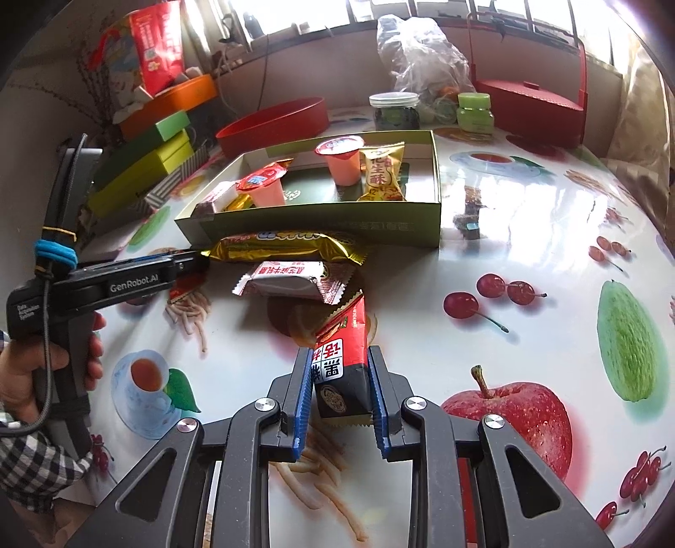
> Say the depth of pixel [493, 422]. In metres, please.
about 0.061 metres
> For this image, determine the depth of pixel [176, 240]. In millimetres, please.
about 265 millimetres
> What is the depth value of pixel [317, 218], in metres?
about 0.174 metres
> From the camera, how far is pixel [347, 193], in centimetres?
about 23.2 centimetres
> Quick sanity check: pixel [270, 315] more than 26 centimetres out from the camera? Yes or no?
no
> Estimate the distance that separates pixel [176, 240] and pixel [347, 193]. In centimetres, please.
about 20.6 centimetres
